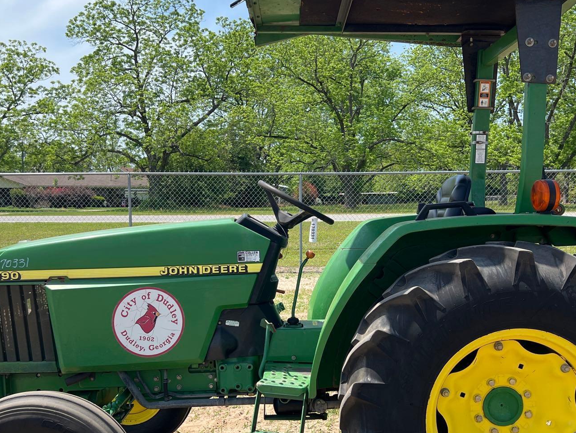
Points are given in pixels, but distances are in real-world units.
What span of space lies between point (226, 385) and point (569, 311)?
1528 millimetres

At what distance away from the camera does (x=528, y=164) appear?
263cm

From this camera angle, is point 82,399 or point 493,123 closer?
point 82,399

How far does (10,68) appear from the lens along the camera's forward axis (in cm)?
3158

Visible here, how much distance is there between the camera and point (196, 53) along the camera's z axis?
28.5m

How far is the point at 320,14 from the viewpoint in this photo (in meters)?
3.24

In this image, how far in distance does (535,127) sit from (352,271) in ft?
3.16

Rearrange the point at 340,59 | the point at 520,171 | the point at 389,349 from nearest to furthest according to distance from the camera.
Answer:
1. the point at 389,349
2. the point at 520,171
3. the point at 340,59

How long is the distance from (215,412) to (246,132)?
2453 centimetres

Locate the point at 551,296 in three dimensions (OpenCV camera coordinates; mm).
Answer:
(940, 284, 2205)

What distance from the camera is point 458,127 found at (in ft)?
80.1

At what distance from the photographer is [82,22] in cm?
2866

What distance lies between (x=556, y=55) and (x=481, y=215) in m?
0.70

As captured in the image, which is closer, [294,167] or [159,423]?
[159,423]

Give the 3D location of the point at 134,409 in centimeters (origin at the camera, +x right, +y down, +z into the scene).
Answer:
(-90, 114, 366)

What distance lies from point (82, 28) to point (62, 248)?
2836 centimetres

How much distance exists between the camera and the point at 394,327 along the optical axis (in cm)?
222

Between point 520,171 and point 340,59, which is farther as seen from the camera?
point 340,59

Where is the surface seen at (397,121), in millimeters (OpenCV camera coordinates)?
(4741, -4062, 27386)

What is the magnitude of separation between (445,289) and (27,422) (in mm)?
1637

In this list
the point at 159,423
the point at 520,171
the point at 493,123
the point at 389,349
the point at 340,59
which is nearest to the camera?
the point at 389,349

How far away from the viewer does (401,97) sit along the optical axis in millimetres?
27759

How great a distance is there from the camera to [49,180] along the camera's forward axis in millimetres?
19182
